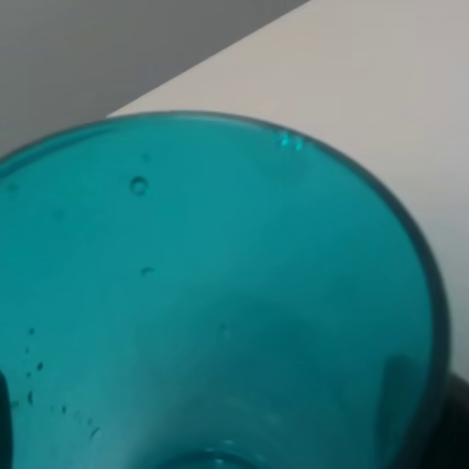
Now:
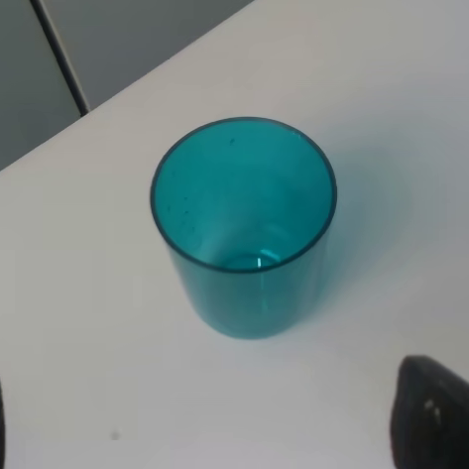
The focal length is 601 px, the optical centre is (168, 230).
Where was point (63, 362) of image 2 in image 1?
out of view
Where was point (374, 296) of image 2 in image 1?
out of view
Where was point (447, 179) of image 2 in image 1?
out of view
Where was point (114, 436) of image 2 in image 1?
out of view
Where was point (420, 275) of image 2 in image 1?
out of view
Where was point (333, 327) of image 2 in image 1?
out of view
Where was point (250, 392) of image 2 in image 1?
out of view
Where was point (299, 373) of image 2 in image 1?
out of view
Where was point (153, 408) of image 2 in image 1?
out of view
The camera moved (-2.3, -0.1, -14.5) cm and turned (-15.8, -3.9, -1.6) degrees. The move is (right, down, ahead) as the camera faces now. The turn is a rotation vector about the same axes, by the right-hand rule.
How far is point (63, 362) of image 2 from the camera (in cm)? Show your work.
Same point in image 1: out of view, so can't triangulate
Depth ~ 30.4 cm
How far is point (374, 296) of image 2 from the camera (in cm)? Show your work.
Same point in image 1: out of view, so can't triangulate
Depth ~ 29.7 cm
